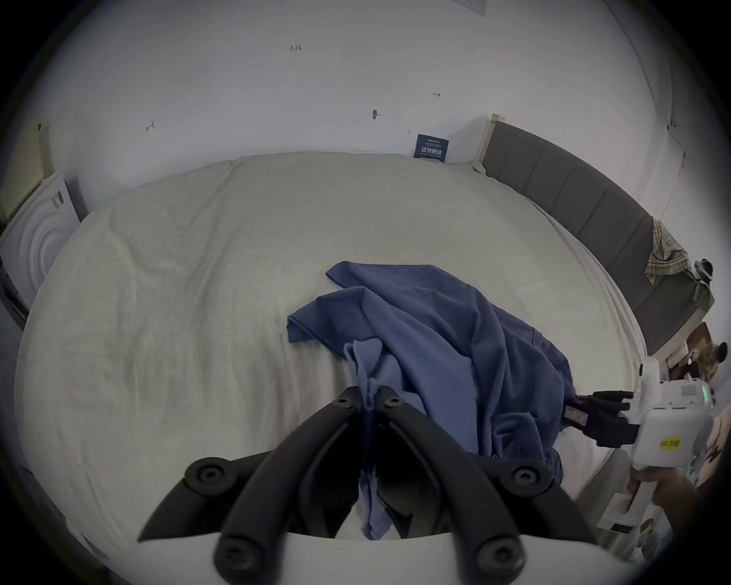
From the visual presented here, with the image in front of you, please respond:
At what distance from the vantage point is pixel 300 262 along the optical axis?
1.004ft

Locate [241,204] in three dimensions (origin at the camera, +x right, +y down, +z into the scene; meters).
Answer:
(-0.269, -0.192, 0.397)

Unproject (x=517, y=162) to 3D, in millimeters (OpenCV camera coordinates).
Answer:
(652, -564, 674)

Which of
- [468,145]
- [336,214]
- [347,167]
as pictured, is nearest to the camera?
[336,214]

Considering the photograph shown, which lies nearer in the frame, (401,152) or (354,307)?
(354,307)

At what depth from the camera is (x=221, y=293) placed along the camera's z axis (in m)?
0.250

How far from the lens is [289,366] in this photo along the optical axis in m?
0.211

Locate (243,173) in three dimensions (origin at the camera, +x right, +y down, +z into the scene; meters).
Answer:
(-0.376, -0.366, 0.529)

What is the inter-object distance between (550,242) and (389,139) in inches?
30.35

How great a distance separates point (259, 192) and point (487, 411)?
1.910 ft

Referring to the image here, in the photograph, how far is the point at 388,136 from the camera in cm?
79.8

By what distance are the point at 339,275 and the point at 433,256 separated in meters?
0.171

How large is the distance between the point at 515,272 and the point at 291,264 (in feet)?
1.355

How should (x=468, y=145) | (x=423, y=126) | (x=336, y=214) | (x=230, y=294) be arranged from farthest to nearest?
(x=468, y=145), (x=423, y=126), (x=336, y=214), (x=230, y=294)

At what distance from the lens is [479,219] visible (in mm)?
484

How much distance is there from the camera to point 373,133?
0.777 meters

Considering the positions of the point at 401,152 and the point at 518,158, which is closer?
the point at 518,158

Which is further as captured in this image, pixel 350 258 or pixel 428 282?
pixel 350 258

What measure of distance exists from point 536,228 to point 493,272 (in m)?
0.370

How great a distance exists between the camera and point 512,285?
1.125ft

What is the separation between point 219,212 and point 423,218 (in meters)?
0.437

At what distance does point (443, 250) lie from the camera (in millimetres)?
374

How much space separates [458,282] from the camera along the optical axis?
0.878ft
